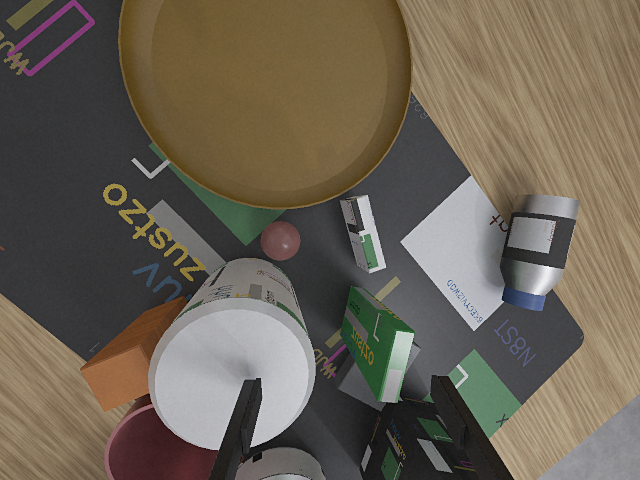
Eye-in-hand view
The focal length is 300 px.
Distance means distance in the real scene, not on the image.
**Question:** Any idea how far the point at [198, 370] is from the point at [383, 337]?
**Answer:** 4 in.

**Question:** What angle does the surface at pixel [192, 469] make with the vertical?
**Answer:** 4°.

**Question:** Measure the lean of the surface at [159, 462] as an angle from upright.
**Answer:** 5°.

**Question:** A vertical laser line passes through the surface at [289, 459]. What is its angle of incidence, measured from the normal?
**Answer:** 90°.

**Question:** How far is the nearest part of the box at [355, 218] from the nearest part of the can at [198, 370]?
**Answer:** 2 in.

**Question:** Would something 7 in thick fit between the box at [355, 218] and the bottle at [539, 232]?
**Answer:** No.

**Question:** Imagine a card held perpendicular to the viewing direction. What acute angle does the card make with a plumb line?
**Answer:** 78°.

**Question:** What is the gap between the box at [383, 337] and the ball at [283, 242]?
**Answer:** 2 in.

